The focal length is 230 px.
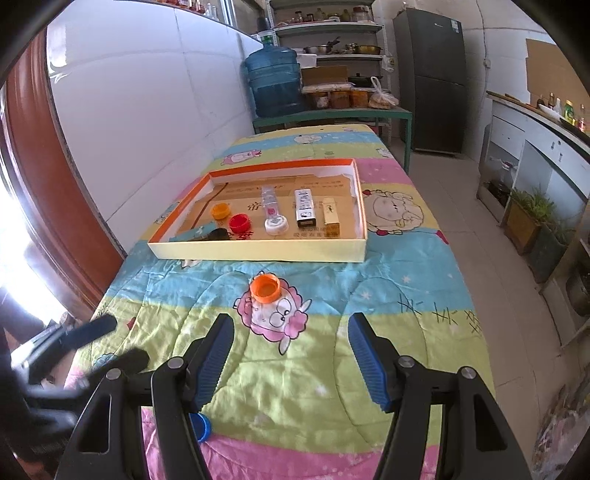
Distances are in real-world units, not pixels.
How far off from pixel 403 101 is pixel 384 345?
2.40 metres

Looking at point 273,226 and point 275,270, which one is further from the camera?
point 273,226

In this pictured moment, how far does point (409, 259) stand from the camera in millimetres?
238

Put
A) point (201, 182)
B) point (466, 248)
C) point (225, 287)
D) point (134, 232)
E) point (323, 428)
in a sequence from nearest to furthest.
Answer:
point (323, 428) < point (225, 287) < point (134, 232) < point (201, 182) < point (466, 248)

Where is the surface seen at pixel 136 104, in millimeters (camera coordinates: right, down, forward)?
(-326, -320, 304)

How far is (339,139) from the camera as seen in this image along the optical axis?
1.915ft

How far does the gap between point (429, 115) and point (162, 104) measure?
6.918 ft

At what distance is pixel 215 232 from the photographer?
0.31 meters

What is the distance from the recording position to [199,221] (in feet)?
1.16

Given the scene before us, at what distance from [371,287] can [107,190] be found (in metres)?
0.43

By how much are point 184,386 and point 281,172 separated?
1.362 feet

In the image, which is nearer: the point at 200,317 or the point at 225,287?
the point at 200,317

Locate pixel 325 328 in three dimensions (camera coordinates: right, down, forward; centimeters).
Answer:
(2.9, 6.4, 19.8)

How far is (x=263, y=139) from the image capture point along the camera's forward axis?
0.70m

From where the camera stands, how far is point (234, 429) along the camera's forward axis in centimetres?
14.0

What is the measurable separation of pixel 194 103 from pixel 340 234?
59.6 centimetres

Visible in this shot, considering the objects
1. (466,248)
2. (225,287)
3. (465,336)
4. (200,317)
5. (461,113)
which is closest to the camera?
(465,336)

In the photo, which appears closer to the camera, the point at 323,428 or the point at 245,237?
the point at 323,428

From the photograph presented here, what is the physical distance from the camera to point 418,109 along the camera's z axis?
57.36 inches

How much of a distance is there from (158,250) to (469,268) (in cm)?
113.0

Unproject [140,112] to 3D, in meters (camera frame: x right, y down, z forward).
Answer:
(-0.322, -0.307, 0.321)

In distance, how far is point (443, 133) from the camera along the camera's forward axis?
155.3 centimetres

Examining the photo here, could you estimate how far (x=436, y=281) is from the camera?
0.21m
